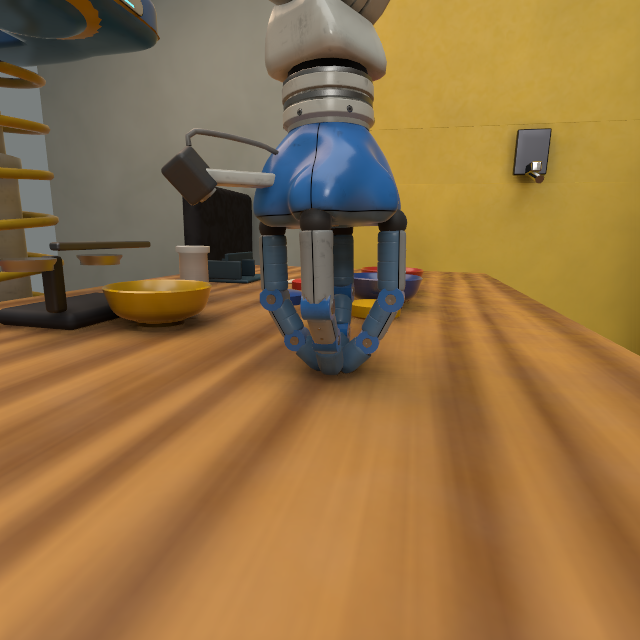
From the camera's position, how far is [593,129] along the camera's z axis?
128.8cm

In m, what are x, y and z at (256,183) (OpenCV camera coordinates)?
(-0.038, -0.081, 0.244)

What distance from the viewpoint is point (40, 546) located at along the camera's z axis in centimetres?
12.8

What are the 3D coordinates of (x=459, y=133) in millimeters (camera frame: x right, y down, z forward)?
(469, -627, 1377)

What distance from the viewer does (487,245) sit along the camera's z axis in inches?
56.02

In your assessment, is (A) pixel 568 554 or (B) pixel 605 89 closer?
(A) pixel 568 554

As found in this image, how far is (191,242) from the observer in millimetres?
1309

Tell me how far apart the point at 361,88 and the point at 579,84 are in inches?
55.97

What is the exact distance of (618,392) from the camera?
0.872ft

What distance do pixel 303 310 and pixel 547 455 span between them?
0.471 ft

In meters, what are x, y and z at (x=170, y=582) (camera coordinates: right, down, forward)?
(-0.042, 0.074, 0.115)

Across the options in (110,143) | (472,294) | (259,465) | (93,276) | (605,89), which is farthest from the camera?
(93,276)

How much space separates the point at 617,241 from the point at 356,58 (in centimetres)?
144.7

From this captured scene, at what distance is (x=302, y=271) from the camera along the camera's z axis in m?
0.241

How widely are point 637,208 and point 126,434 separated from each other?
5.291ft

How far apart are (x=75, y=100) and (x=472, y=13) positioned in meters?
1.632

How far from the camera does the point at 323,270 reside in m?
0.237

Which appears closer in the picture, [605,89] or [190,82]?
[605,89]

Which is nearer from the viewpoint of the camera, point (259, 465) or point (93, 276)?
point (259, 465)

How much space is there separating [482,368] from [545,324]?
217mm

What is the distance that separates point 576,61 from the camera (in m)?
1.264

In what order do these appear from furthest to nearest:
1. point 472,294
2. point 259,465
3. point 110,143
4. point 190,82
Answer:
point 110,143
point 190,82
point 472,294
point 259,465

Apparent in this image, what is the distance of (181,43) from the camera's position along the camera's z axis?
1640 mm
